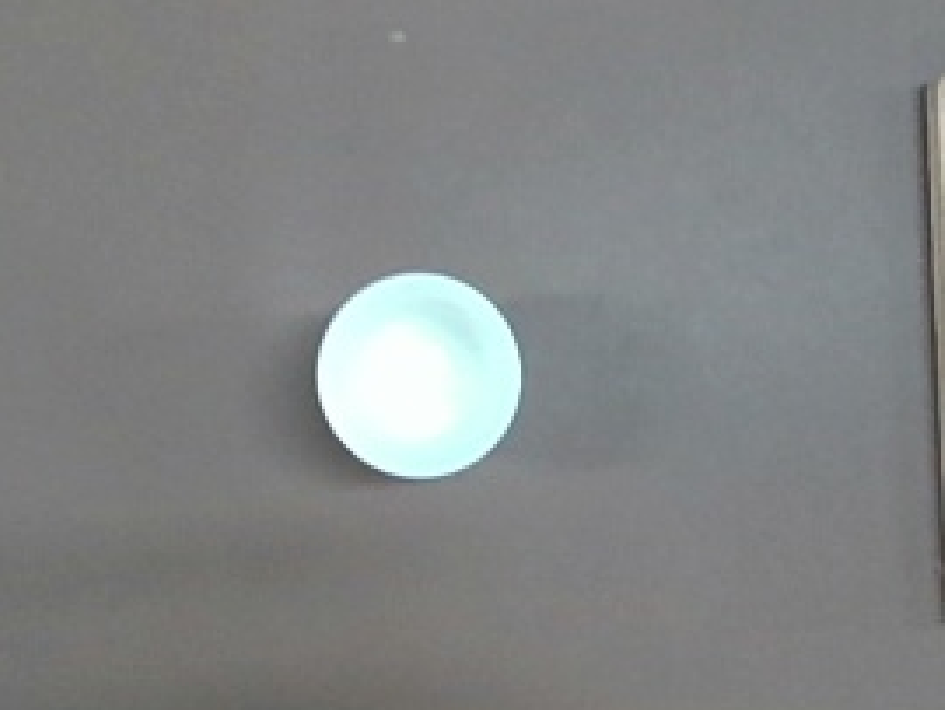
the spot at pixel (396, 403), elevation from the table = 0.061 m
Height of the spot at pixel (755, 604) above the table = 0.000 m
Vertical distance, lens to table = 0.590 m
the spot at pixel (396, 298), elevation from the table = 0.071 m
